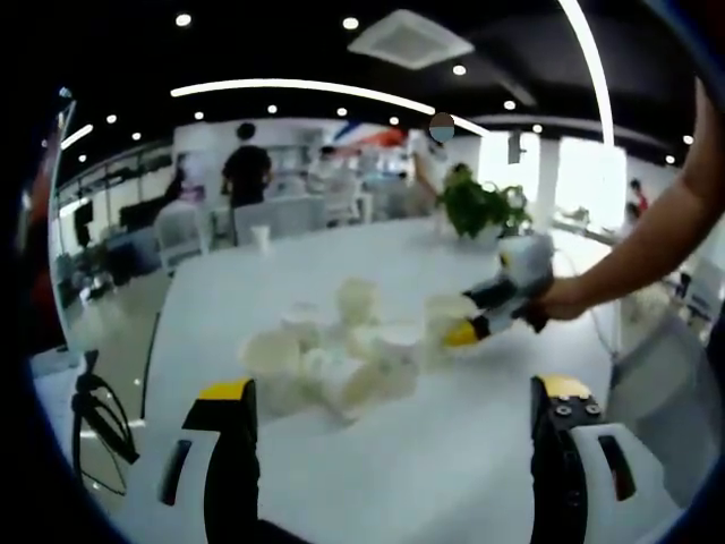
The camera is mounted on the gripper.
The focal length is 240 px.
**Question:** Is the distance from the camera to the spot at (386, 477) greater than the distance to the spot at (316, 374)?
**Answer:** no

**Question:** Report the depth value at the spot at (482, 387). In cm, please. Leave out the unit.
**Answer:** 29

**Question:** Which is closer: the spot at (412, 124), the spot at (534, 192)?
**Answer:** spot at (534, 192)

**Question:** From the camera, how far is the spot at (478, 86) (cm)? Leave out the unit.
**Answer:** 284

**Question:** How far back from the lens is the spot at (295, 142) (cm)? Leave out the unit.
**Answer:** 415

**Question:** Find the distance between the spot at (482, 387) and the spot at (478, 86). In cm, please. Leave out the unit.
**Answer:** 444

